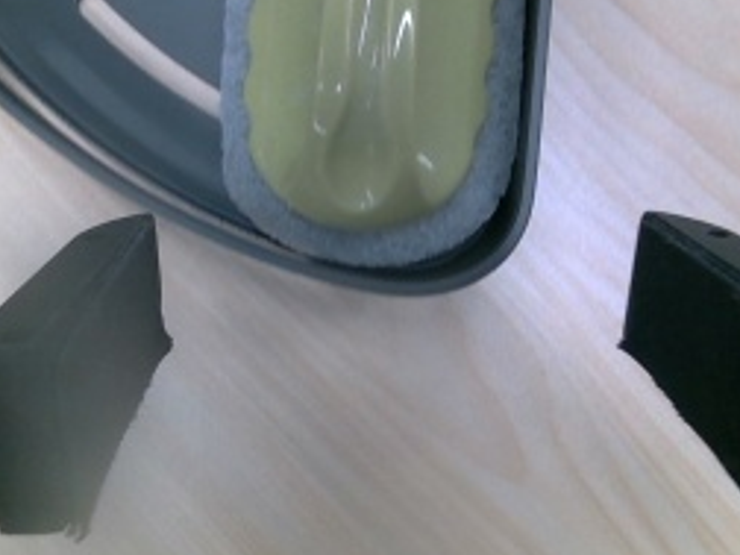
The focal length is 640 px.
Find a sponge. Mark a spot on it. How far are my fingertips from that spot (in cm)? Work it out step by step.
Where the fingertips would meet: pixel (386, 260), depth: about 11.2 cm
Sponge: pixel (374, 57), depth: about 15.0 cm
Ahead = object depth - fingertip depth = 15.0 - 11.2 = 3.8 cm
Right of the fingertips: about 0.0 cm
Down from the fingertips: about -4.5 cm
Distance = sqrt(ahead^2 + right^2 + down^2) = sqrt(3.8^2 + 0.0^2 + (-4.5)^2) = 5.9 cm
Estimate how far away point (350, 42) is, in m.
0.15
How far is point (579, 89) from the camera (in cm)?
19.3
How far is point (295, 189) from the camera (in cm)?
15.8
